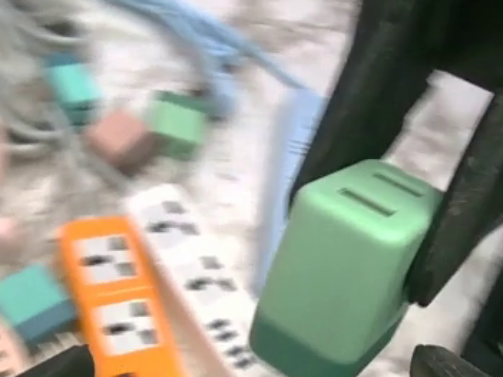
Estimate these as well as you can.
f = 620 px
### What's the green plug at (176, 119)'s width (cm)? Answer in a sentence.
The true width of the green plug at (176, 119) is 4.6 cm.

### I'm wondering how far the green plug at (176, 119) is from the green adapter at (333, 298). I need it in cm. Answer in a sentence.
The estimated distance from the green plug at (176, 119) to the green adapter at (333, 298) is 39.8 cm.

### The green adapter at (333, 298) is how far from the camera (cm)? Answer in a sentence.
Along the camera's viewing axis, the green adapter at (333, 298) is 13.1 cm out.

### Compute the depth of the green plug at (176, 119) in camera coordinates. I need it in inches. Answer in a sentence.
The green plug at (176, 119) appears at a camera distance of 19.5 in.

